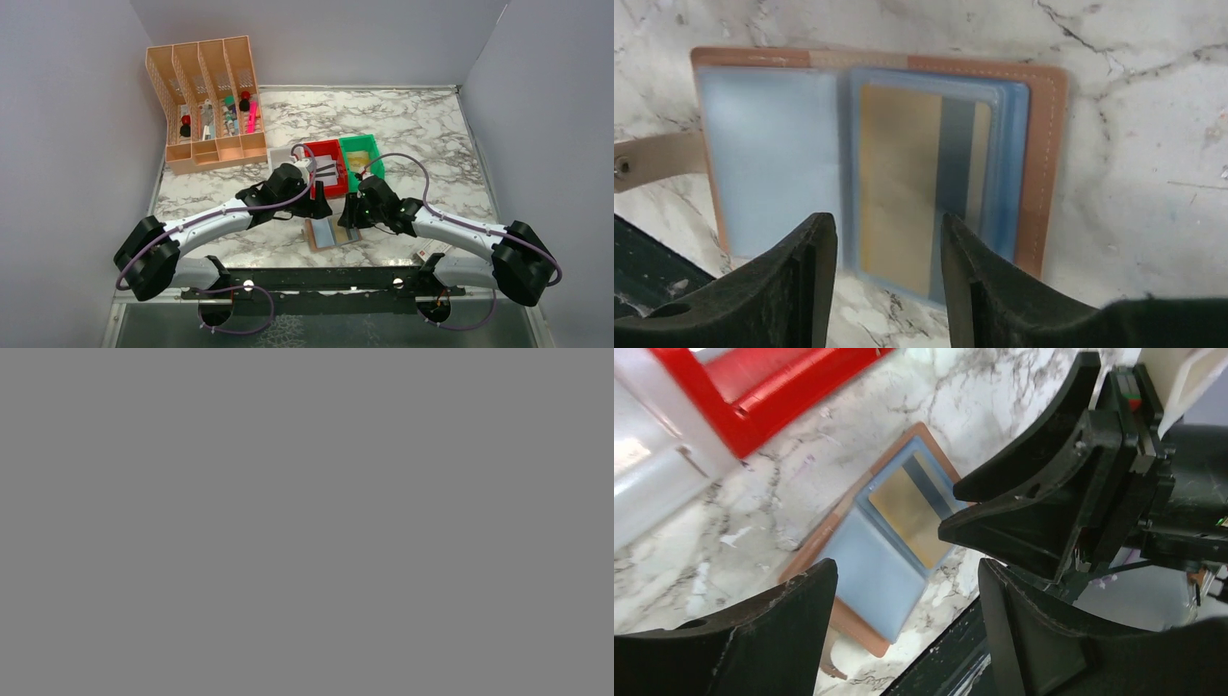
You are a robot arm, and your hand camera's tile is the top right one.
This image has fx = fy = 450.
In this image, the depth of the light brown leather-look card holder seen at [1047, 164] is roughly 6.1 in.
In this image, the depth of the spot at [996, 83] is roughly 6.0 in.
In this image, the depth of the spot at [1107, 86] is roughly 5.8 in.
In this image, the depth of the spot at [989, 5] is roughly 6.0 in.
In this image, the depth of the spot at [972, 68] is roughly 6.3 in.
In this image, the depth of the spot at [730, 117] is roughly 7.4 in.
